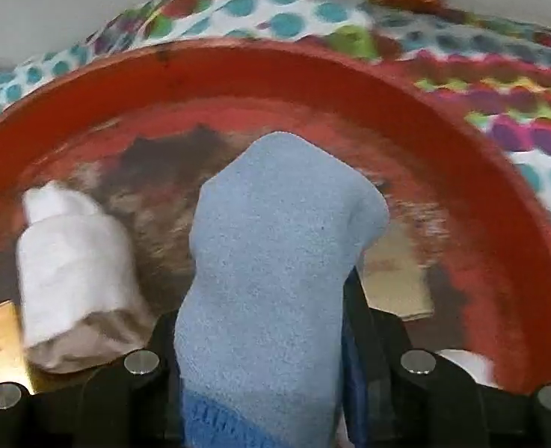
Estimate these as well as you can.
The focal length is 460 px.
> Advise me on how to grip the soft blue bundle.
Close the gripper gently around its middle and lift it slowly so that it keeps its shape.
> Tell me the distance from the viewpoint to the red tray at (510, 221). In m, please.
0.205
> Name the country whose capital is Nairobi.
Nairobi is the capital of Kenya.
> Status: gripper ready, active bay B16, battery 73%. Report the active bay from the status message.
The active bay is B16.
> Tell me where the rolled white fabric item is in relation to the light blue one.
The rolled white fabric item is to the left of the light blue one.
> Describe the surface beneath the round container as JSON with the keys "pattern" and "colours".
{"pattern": "dots", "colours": ["white", "teal", "green", "pink", "purple"]}
> If you measured straight from the spot at (395, 277) to the spot at pixel (183, 118) with a ruler, what would you get in m?
0.169
> 0.4 m: is the spot at (395, 277) farther than that from the camera?
no
